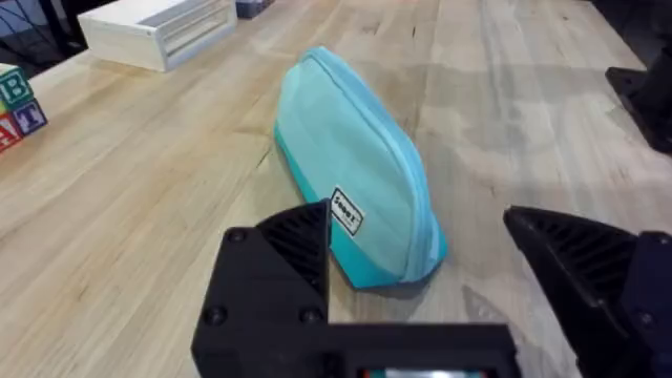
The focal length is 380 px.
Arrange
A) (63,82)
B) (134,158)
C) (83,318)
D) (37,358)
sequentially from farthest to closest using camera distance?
(63,82) → (134,158) → (83,318) → (37,358)

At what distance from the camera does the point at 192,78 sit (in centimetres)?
51.7

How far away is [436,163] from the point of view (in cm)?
39.4

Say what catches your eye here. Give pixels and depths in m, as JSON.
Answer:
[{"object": "bag", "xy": [347, 137], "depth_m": 0.249}]

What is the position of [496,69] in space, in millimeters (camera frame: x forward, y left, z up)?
(625, -266, 201)

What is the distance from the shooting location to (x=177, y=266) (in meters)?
0.27

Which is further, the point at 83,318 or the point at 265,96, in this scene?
the point at 265,96

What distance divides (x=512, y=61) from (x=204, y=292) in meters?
0.64

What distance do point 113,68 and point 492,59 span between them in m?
0.60

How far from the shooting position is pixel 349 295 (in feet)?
0.85

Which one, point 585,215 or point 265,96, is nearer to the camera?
point 585,215

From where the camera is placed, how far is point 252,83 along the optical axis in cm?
52.1

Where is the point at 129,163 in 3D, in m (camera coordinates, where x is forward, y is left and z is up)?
(0.361, 0.192, 0.028)

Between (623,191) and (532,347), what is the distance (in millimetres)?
236

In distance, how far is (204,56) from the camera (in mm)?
585

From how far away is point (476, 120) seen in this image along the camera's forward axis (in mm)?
480

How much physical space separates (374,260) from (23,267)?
0.24 meters

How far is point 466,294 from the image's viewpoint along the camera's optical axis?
10.46 inches
